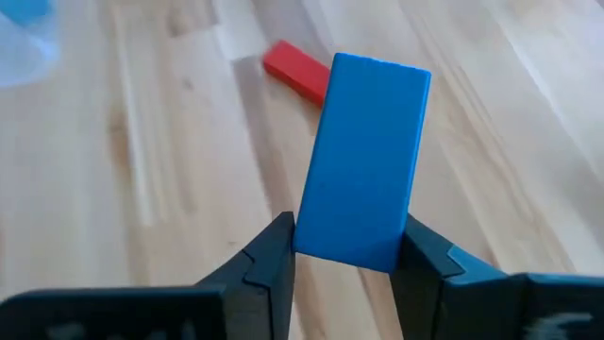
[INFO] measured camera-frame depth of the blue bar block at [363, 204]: 0.085 meters
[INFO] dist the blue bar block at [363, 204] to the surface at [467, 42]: 0.230 meters
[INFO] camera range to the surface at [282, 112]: 0.233 meters
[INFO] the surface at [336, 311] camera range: 0.186 meters
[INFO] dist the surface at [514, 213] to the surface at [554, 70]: 0.126 meters
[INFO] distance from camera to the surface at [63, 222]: 0.210 meters
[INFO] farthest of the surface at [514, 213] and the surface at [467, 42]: The surface at [467, 42]
